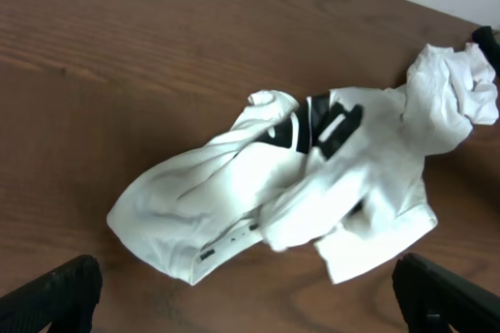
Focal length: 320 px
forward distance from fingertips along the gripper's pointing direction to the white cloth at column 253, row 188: 193 millimeters
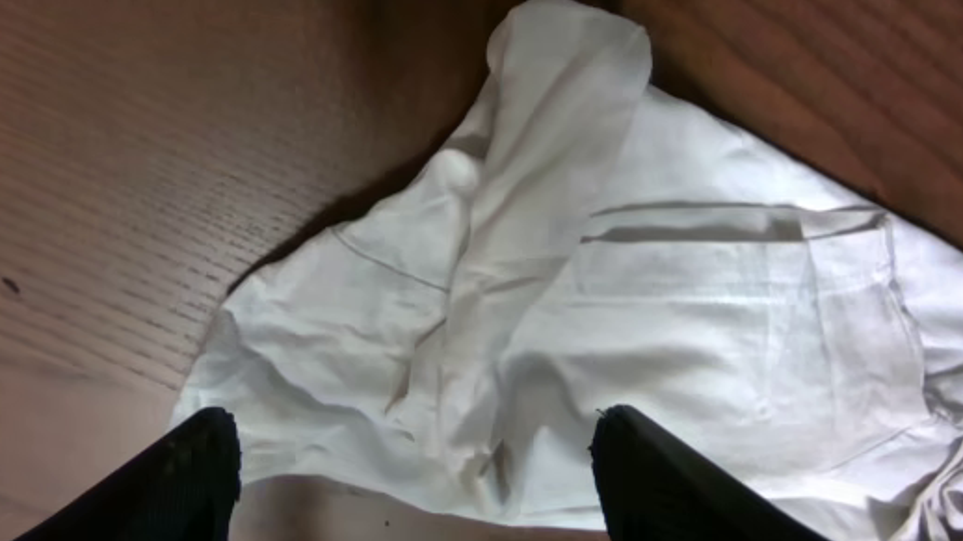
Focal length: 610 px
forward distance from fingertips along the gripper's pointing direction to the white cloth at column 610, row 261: 113 millimeters
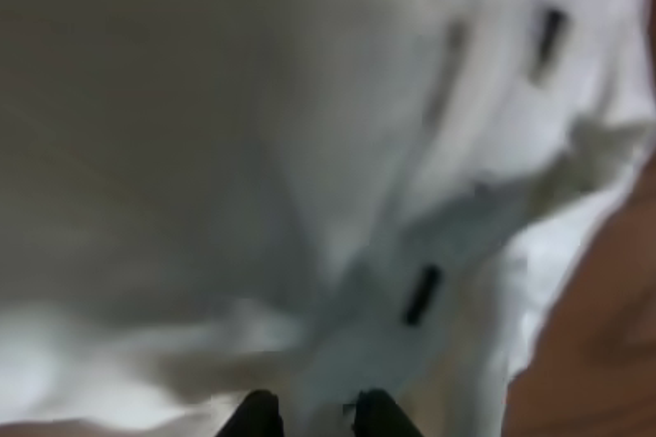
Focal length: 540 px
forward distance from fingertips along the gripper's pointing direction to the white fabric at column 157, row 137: 67 millimeters
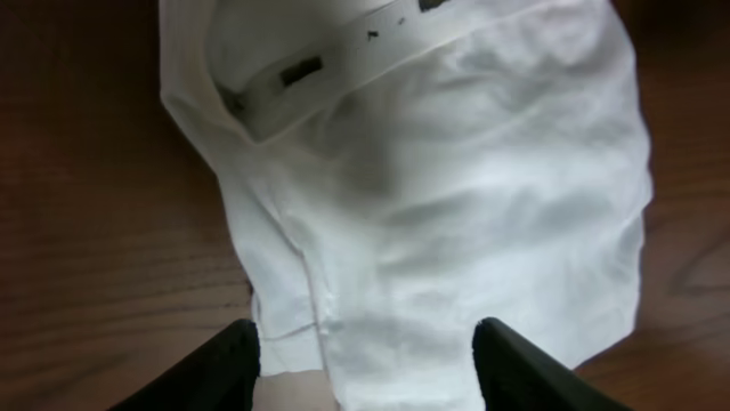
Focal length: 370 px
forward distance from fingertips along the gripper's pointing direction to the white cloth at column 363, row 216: 74 millimeters
